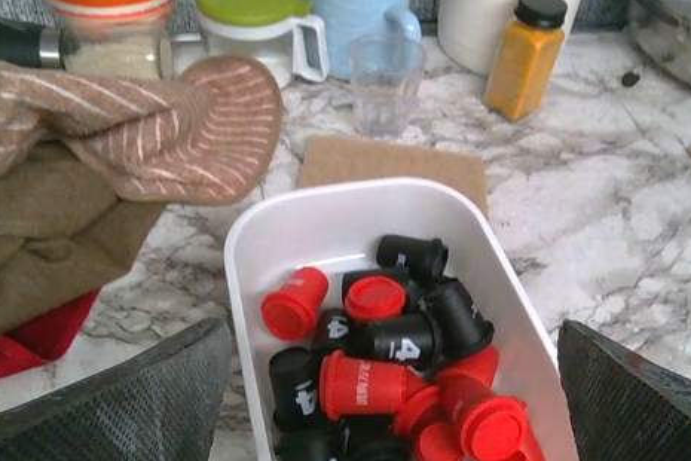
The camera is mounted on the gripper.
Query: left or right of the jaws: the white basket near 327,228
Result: Looks like left.
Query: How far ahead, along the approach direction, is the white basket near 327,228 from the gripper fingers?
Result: The white basket near 327,228 is 185 mm ahead.
